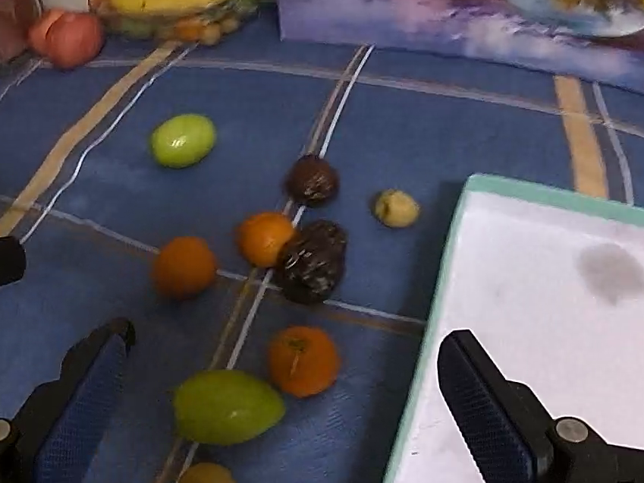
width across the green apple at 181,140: 5.1 centimetres
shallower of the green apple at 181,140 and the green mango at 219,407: The green mango
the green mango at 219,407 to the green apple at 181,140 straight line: 20.8 centimetres
